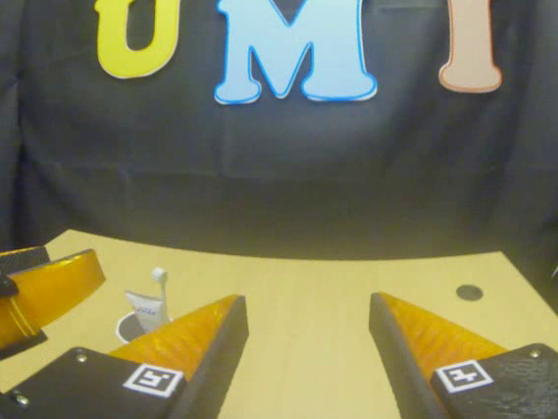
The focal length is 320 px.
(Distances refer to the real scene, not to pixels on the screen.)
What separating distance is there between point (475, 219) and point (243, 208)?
55.8cm

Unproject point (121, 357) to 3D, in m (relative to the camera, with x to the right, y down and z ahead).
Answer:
(-0.053, 0.058, 0.085)

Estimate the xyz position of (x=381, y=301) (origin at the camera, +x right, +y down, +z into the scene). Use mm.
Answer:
(45, 49, 131)

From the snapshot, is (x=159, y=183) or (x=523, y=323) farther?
(x=159, y=183)

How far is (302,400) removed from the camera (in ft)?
1.069

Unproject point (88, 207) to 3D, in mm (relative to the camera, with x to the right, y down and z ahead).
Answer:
(-587, 17, 844)

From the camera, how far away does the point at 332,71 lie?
581 mm

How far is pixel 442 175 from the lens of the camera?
621 millimetres

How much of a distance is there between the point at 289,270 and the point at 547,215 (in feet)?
2.211

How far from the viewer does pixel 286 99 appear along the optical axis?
24.52 inches

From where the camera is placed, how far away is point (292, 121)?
640mm

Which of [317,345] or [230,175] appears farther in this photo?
[230,175]

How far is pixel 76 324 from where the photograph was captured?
1.360 feet

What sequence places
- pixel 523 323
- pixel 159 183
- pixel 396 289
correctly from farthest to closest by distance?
pixel 159 183 → pixel 396 289 → pixel 523 323

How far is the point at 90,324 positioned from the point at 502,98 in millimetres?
944

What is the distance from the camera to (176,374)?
7.6 cm

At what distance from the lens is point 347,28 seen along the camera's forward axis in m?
0.534

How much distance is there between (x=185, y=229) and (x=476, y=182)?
0.727 m

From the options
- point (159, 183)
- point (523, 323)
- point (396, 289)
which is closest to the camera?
point (523, 323)

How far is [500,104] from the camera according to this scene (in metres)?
0.522

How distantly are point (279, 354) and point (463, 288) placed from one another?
0.360 meters

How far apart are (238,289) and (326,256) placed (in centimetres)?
27.1
